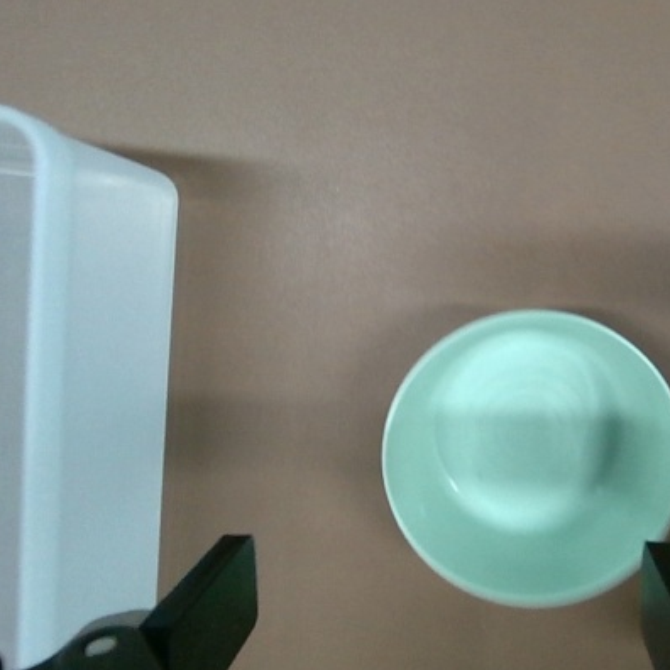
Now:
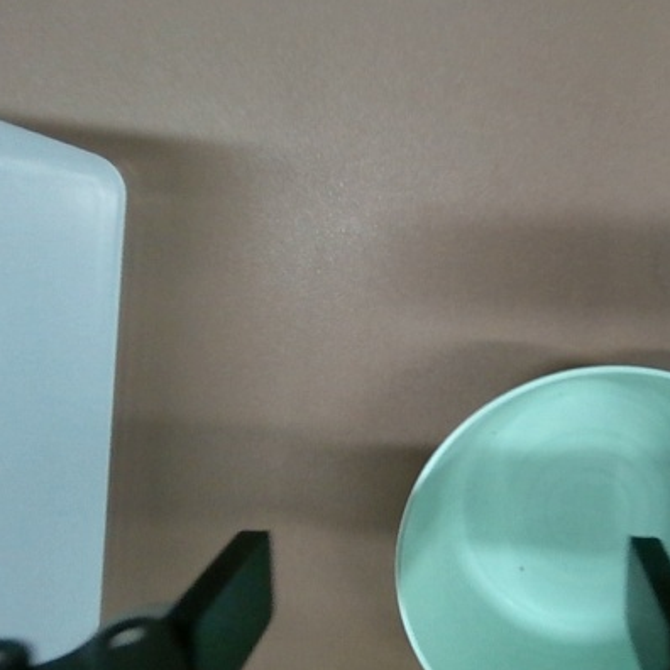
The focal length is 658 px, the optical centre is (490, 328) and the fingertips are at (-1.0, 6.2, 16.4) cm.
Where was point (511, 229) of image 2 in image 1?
[465, 221]
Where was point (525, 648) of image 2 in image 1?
[484, 535]
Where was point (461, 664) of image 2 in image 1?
[438, 540]
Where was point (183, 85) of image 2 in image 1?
[219, 117]
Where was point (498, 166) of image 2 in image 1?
[453, 173]
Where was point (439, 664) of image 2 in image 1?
[418, 534]
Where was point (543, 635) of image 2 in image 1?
[497, 527]
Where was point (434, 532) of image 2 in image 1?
[412, 445]
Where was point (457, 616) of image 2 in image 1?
[432, 508]
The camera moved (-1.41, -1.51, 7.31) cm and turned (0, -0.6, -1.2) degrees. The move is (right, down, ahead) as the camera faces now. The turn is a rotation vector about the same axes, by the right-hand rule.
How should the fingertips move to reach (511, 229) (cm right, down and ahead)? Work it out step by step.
Same point in image 1: (465, 221)
Lens distortion: small
With the camera's turn undone = (465, 221) rotated by (0, 0.6, 1.2) degrees = (474, 221)
Disparity in x = 474 - 511 = -37 px
Pixels from centre = 474 - 490 = -16 px
Depth = (focal length * move right - pixels from centre * move ahead) / disparity = (658 * (-1.41) - (-16) * 7.31) / (-37) = (-927.78 - (-116.96)) / (-37) = -810.82 / (-37) = 21.9 cm
Right of the camera = (x - centre x) * depth / focal length = (511 - 490) * 21.9 / 658 = 0.7 cm
Down from the camera = (y - centre y) * depth / focal length = (229 - 328) * 21.9 / 658 = -3.3 cm
From the fingertips = (right, down, depth) - fingertips = (0.7, -3.3, 21.9) - (-1.0, 6.2, 16.4) = (1.7, -9.5, 5.5) cm
If I closed now, would that point be between the fingertips? no
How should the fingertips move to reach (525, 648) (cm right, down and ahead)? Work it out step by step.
Same point in image 1: (484, 535)
Lens distortion: small
With the camera's turn undone = (484, 535) rotated by (0, 0.6, 1.2) degrees = (487, 535)
Disparity in y = 535 - 648 = -113 px
Pixels from centre = 535 - 328 = 207 px
Depth = (focal length * move down - pixels from centre * move ahead) / disparity = (658 * (-1.51) - 207 * 7.31) / (-113) = (-993.58 - 1513.17) / (-113) = -2506.75 / (-113) = 22.2 cm
Right of the camera = (x - centre x) * depth / focal length = (525 - 490) * 22.2 / 658 = 1.2 cm
Down from the camera = (y - centre y) * depth / focal length = (648 - 328) * 22.2 / 658 = 10.8 cm
From the fingertips = (right, down, depth) - fingertips = (1.2, 10.8, 22.2) - (-1.0, 6.2, 16.4) = (2.2, 4.6, 5.8) cm
If I closed now, would that point be between the fingertips? no
